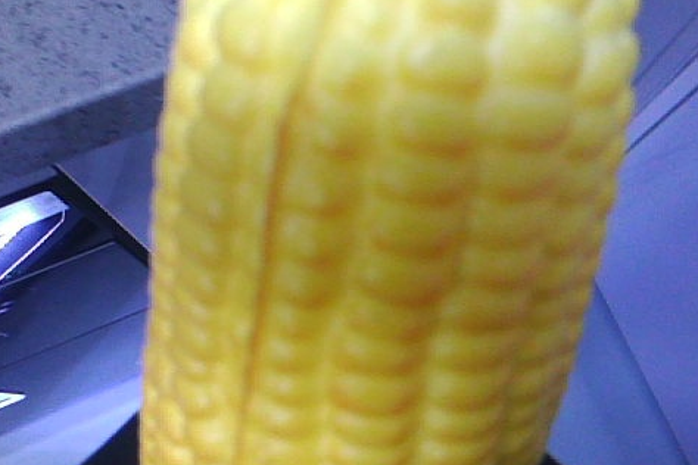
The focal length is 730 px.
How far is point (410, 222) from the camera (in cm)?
6.5
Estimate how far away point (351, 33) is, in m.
0.061
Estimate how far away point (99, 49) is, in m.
0.267
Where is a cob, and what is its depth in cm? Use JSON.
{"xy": [398, 112], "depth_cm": 6.3}
